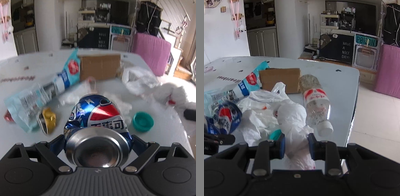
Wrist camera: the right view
Compared with the pink mattress seen at (x=398, y=72), is the white plastic bag seen at (x=294, y=120) closer to the camera? Return a boolean.
True

depth of pixel (x=328, y=106)
Report lengths in inches. Leave out the unit.
11.2

Can you tell me whether the empty plastic bottle seen at (x=315, y=103) or pixel (x=301, y=128) is closer to the camera?
pixel (x=301, y=128)

How far does the camera sit from pixel (x=205, y=65), in inches? Leave out the unit.
35.0

does pixel (x=253, y=58) sit closer to the lens than pixel (x=369, y=7) does
Return a boolean.
True

what depth is pixel (x=282, y=46) at
Report lengths in inches. Leave out the unit.
94.3

Looking at this photo, what's the depth of pixel (x=367, y=35), in inches? Leave out the unit.
64.1

I'd like to know the distance between pixel (x=367, y=35) and the pink mattress seen at (x=398, y=72). Report lengths in inches. Leave out the unit.
29.1

